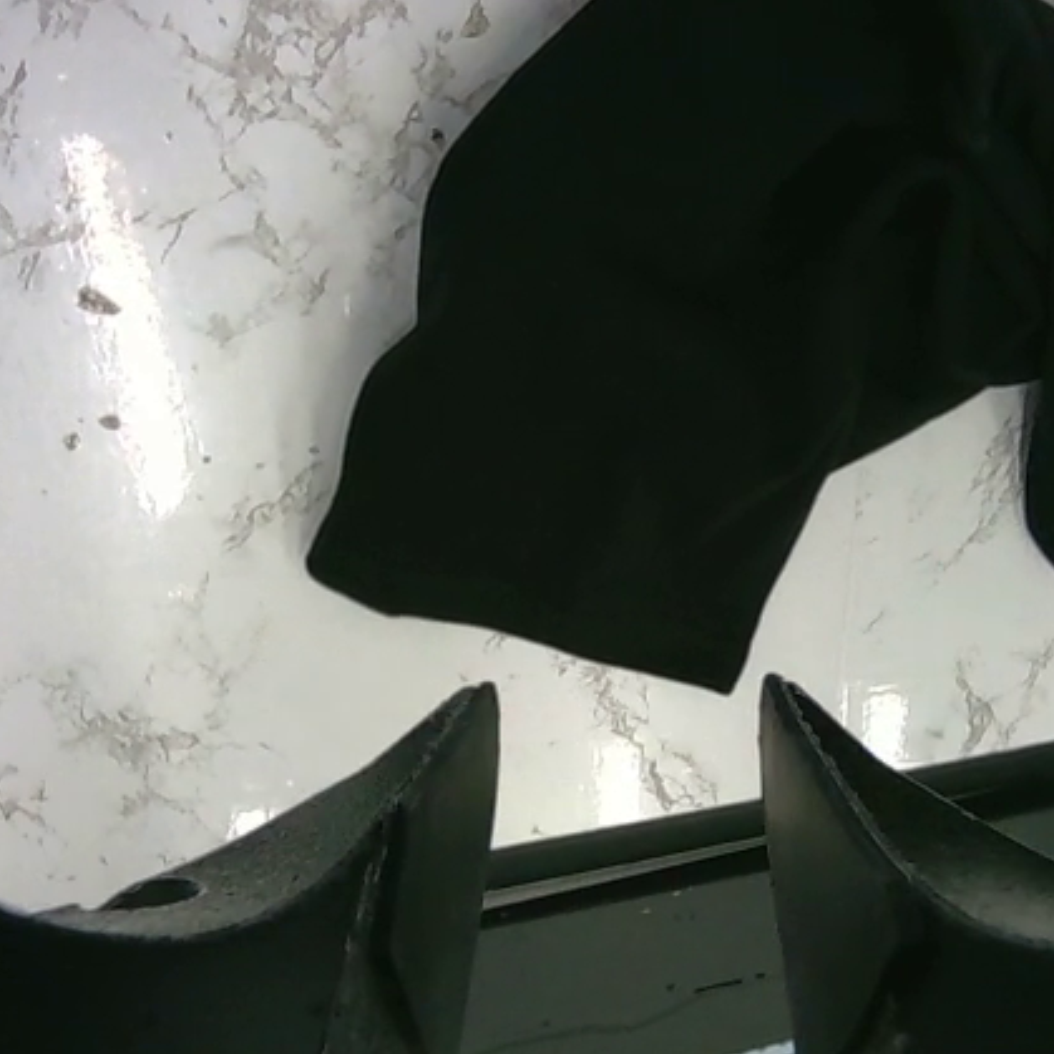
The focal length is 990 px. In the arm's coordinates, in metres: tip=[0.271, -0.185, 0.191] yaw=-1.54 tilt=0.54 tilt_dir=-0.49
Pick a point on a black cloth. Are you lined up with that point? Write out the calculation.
Black cloth: pixel (763, 217)
Going straight down, the gripper lands at: (480, 439)
Offset right in the picture ~ 0.078 m
Offset up in the picture ~ 0.060 m
Picture right, in the arm's axes = (cos(yaw), sin(yaw)) = (cos(-1.54), sin(-1.54)) = (0.031, -1.000)
Picture up, in the arm's axes = (-sin(yaw), cos(yaw)) = (1.000, 0.031)
Move = offset right * picture right + offset up * picture up = 0.078 * (0.031, -1.000) + 0.060 * (1.000, 0.031) = (0.062, -0.076) m
Goal = tip + move = (0.271, -0.185) + (0.062, -0.076) = (0.333, -0.261) m
Distance to move = sqrt(0.062**2 + (-0.076)**2) = 0.098 m
Lined up (within 0.02 m)? 0.098 >= 0.02, so no
